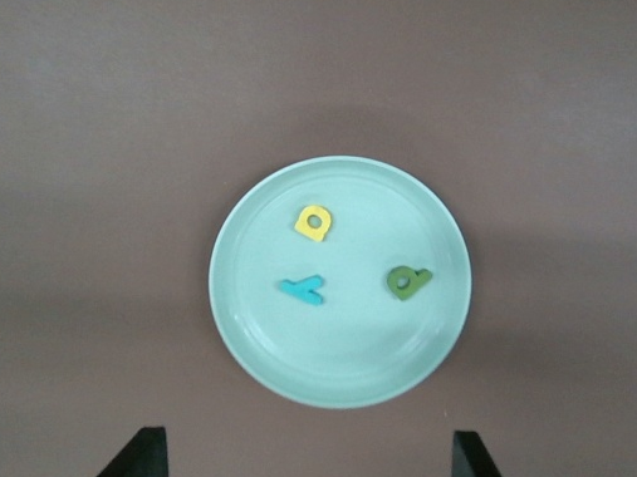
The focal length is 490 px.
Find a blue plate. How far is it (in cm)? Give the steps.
Location: (356, 349)
Endpoints: (209, 281), (470, 281)
Size in the image = 470 - 209 = 261 px
Actual size: about 19.7 cm
Depth = focal length * actual size / size in the image = 490 * 19.7 / 261 = 37.0 cm
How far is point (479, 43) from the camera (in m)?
0.353
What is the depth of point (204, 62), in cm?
35.4
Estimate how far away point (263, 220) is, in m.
0.372
